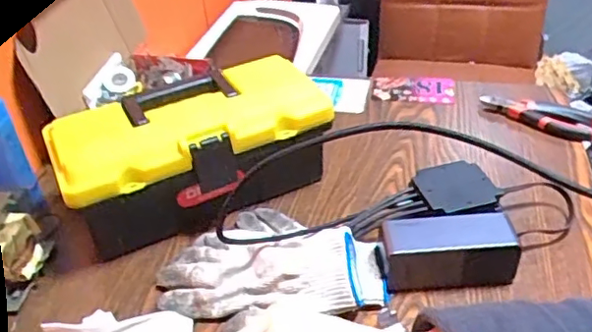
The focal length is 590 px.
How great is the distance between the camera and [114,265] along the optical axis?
2.037 feet

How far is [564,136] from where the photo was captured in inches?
29.65

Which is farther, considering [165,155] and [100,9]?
[100,9]

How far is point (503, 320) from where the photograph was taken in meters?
0.242

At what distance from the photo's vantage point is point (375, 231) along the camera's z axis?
24.86 inches

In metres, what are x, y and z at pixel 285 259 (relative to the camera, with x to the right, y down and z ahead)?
(-0.010, 0.091, 0.573)

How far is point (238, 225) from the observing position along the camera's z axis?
2.135ft

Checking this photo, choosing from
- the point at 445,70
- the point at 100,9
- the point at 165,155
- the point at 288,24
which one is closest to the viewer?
the point at 165,155

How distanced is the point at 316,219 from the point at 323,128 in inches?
4.01

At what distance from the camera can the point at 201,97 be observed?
2.129 feet

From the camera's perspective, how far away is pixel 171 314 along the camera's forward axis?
1.811 feet

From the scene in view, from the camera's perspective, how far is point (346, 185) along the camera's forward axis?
711mm

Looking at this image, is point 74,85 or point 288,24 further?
point 288,24

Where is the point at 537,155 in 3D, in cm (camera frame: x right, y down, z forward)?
(30.8, -1.3, 75.7)

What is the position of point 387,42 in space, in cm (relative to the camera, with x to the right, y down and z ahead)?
(21.8, -29.2, 140.3)

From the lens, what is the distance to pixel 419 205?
0.621m

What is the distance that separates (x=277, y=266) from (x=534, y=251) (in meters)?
0.268

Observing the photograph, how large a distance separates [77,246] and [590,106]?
144.8cm

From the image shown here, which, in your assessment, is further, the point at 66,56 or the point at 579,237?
the point at 66,56

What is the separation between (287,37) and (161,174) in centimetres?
81.1

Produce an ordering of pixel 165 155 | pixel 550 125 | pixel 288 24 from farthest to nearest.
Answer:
pixel 288 24
pixel 550 125
pixel 165 155

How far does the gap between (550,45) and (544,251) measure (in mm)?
1274

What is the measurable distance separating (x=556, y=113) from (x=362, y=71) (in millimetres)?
691
